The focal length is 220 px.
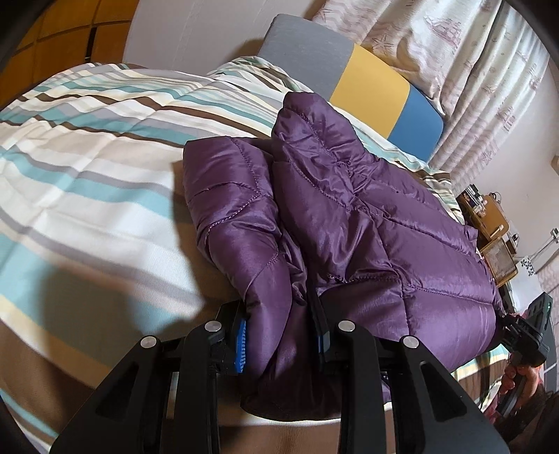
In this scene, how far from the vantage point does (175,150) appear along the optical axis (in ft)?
0.591

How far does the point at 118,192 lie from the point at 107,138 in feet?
0.315

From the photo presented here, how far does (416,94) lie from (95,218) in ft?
4.467

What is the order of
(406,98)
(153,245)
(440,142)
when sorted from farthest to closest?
1. (440,142)
2. (406,98)
3. (153,245)

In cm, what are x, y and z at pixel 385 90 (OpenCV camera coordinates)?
(51.9, -70.3, 80.0)

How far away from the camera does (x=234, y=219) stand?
0.114 m

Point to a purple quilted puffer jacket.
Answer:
(366, 227)

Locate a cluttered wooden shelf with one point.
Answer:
[489,222]

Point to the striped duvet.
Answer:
(87,195)

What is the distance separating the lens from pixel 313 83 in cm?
77.6

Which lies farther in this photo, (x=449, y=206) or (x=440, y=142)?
(x=440, y=142)

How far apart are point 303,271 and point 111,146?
0.689ft

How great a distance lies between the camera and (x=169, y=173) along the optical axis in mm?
158

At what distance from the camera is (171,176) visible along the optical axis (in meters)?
0.156

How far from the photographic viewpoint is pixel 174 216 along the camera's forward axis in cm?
13.6

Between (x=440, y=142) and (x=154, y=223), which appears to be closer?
(x=154, y=223)

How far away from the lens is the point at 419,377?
0.046m

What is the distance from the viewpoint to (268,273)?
10.5 cm

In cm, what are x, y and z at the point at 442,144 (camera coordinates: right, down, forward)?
(106.5, -58.6, 102.3)

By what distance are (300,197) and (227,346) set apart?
0.094 metres
